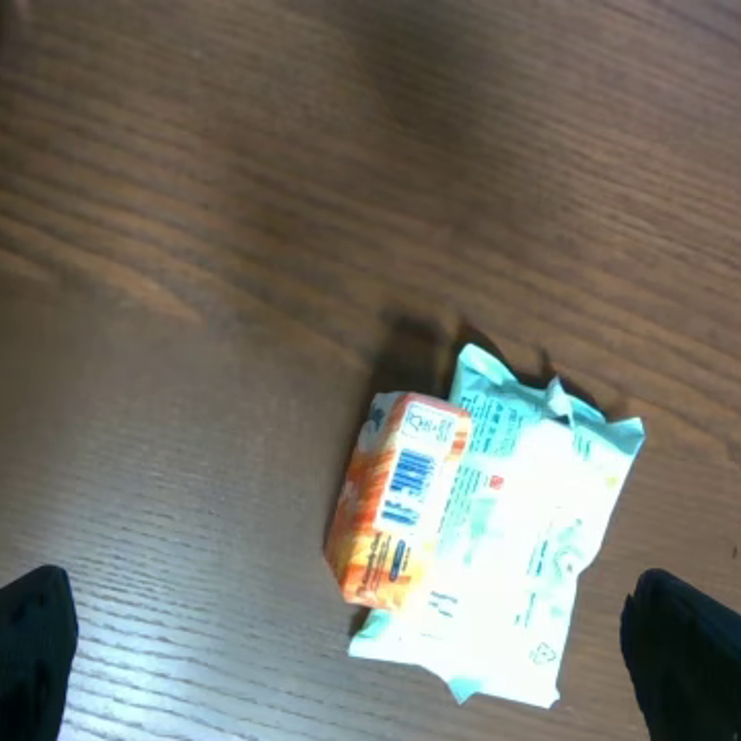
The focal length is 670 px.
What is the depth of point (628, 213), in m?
0.302
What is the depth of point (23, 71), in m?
0.270
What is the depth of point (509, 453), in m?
0.259
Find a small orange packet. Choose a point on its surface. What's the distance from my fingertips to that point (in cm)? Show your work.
Where the fingertips would meet: at (337, 608), depth ≈ 9.5 cm
Small orange packet: at (414, 435), depth ≈ 23.1 cm
Ahead = object depth - fingertip depth = 23.1 - 9.5 = 13.6 cm
Right of the fingertips ≈ 2.5 cm
Down from the fingertips ≈ -1.2 cm
Total distance = √(ahead² + right² + down²) = √(13.6² + 2.5² + (-1.2)²) = 13.9 cm
